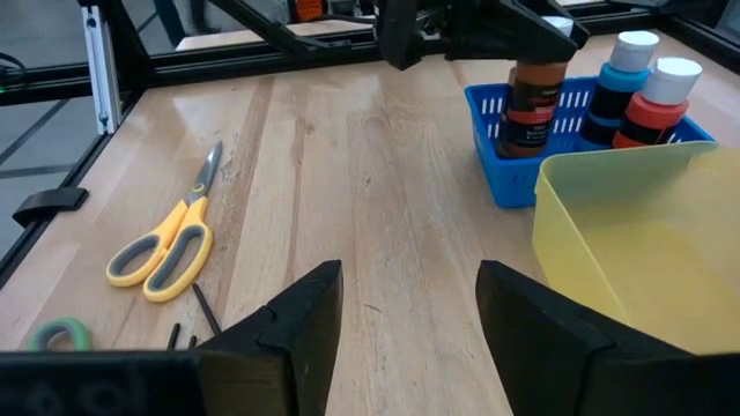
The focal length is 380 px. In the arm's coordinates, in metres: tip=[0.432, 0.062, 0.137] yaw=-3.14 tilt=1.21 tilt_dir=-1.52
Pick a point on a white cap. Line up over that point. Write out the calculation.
White cap: pixel (674, 71)
Going straight down, the gripper lands: below the image
Gap right in the image ≈ 0.183 m
Gap up in the image ≈ 0.173 m
Image right, in the arm's axes = (cos(yaw), sin(yaw)) = (cos(-3.14), sin(-3.14)) = (-1.000, -0.002)
Image up, in the arm's axes = (-sin(yaw), cos(yaw)) = (0.002, -1.000)
Move = gap right × image right + gap up × image up = 0.183 × (-1.000, -0.002) + 0.173 × (0.002, -1.000) = (-0.183, -0.173) m
Goal = tip + move = (0.432, 0.062) + (-0.183, -0.173) = (0.249, -0.111) m
Length of the move = √((-0.183)² + (-0.173)²) = 0.252 m
Lined up to begin with (within 0.02 m)? 0.252 ≥ 0.02, so no
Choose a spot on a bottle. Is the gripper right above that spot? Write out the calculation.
Bottle: pixel (659, 104)
Going straight down, the gripper lands: below the image
Gap right in the image ≈ 0.182 m
Gap up in the image ≈ 0.171 m
Image right, in the arm's axes = (cos(yaw), sin(yaw)) = (cos(-3.14), sin(-3.14)) = (-1.000, -0.002)
Image up, in the arm's axes = (-sin(yaw), cos(yaw)) = (0.002, -1.000)
Move = gap right × image right + gap up × image up = 0.182 × (-1.000, -0.002) + 0.171 × (0.002, -1.000) = (-0.182, -0.171) m
Goal = tip + move = (0.432, 0.062) + (-0.182, -0.171) = (0.250, -0.109) m
Length of the move = √((-0.182)² + (-0.171)²) = 0.250 m
Lined up (within 0.02 m)? 0.250 ≥ 0.02, so no
